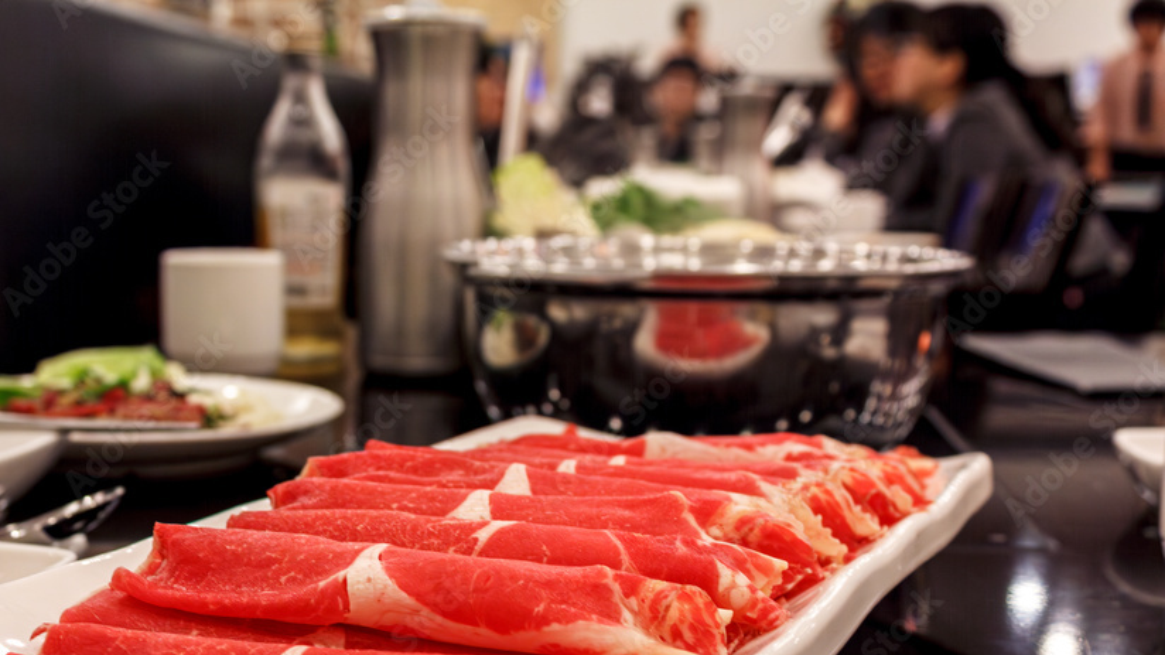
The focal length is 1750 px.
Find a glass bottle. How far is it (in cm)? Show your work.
Position in the image: (306, 214)
Opposite edges: (297, 53), (314, 372)
Apparent size = √((314 - 297)² + (372 - 53)²) = 319 px
Actual size ≈ 20.7 cm
Depth = focal length × actual size / apparent size = 1750 × 20.7 / 319 = 113.6 cm
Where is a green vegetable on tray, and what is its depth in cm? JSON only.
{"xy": [98, 389], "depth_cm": 85.8}
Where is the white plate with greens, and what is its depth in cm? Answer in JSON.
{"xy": [147, 440], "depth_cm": 78.3}
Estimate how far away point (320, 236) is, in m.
1.119
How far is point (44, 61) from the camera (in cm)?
106.6
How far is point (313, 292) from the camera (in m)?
1.131
